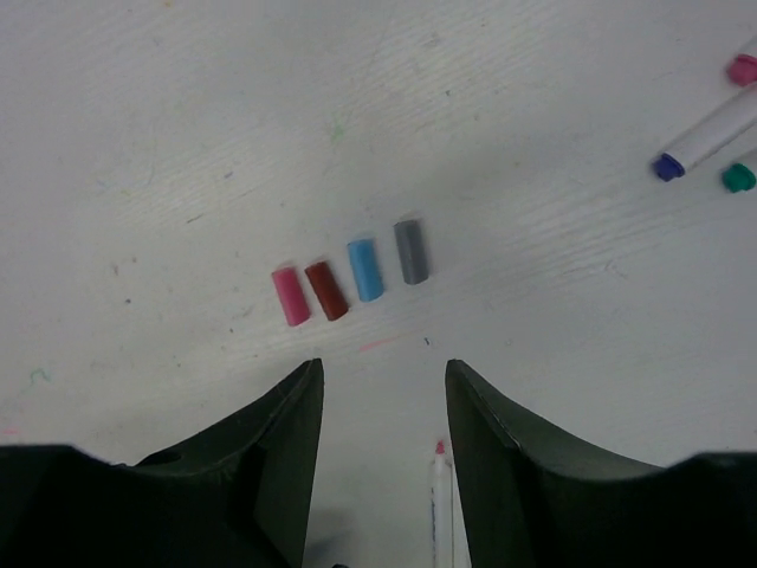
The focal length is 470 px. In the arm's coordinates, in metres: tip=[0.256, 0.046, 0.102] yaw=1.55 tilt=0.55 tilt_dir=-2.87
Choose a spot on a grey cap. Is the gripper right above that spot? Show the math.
Grey cap: at (408, 233)
Spot straight below the gripper: (416, 266)
Error right in the picture: about -0.004 m
Error up in the picture: about 0.016 m
Picture right, in the arm's axes = (cos(yaw), sin(yaw)) = (cos(1.55), sin(1.55)) = (0.021, 1.000)
Picture up, in the arm's axes = (-sin(yaw), cos(yaw)) = (-1.000, 0.021)
Move = error right * picture right + error up * picture up = -0.004 * (0.021, 1.000) + 0.016 * (-1.000, 0.021) = (-0.016, -0.004) m
Target = tip + move = (0.256, 0.046) + (-0.016, -0.004) = (0.240, 0.042) m
Distance to move = sqrt((-0.016)^2 + (-0.004)^2) = 0.016 m
Lined up (within 0.02 m)? 0.016 < 0.02, so yes
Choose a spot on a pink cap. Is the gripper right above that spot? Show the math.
Pink cap: at (290, 292)
Spot straight below the gripper: (416, 266)
Error right in the picture: about -0.068 m
Error up in the picture: about -0.019 m
Picture right, in the arm's axes = (cos(yaw), sin(yaw)) = (cos(1.55), sin(1.55)) = (0.021, 1.000)
Picture up, in the arm's axes = (-sin(yaw), cos(yaw)) = (-1.000, 0.021)
Move = error right * picture right + error up * picture up = -0.068 * (0.021, 1.000) + (-0.019) * (-1.000, 0.021) = (0.018, -0.068) m
Target = tip + move = (0.256, 0.046) + (0.018, -0.068) = (0.274, -0.022) m
Distance to move = sqrt(0.018^2 + (-0.068)^2) = 0.070 m
Lined up (within 0.02 m)? 0.070 >= 0.02, so no
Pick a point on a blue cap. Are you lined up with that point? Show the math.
Blue cap: at (666, 168)
Spot straight below the gripper: (416, 266)
Error right in the picture: about 0.109 m
Error up in the picture: about 0.048 m
Picture right, in the arm's axes = (cos(yaw), sin(yaw)) = (cos(1.55), sin(1.55)) = (0.021, 1.000)
Picture up, in the arm's axes = (-sin(yaw), cos(yaw)) = (-1.000, 0.021)
Move = error right * picture right + error up * picture up = 0.109 * (0.021, 1.000) + 0.048 * (-1.000, 0.021) = (-0.046, 0.110) m
Target = tip + move = (0.256, 0.046) + (-0.046, 0.110) = (0.210, 0.156) m
Distance to move = sqrt((-0.046)^2 + 0.110^2) = 0.119 m
Lined up (within 0.02 m)? 0.119 >= 0.02, so no
